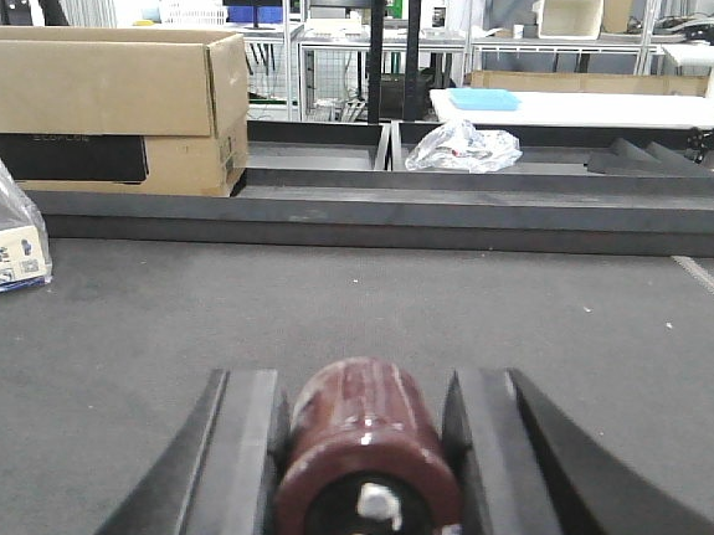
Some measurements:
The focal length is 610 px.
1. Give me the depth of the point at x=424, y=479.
89 mm
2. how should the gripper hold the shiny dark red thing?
grip it gently from both sides, since its surface looks smooth and could slip.
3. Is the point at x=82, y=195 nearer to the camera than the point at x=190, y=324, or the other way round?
the point at x=190, y=324
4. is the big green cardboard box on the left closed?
the big cardboard box on the left is actually brown, not green.
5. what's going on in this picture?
a gripper has a shiny, rounded dark red object between its fingers over a grey surface, with a cardboard box, plastic bags and cluttered shelving further back.
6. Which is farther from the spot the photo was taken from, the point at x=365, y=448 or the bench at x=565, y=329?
the bench
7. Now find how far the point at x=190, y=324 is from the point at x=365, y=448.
674 mm
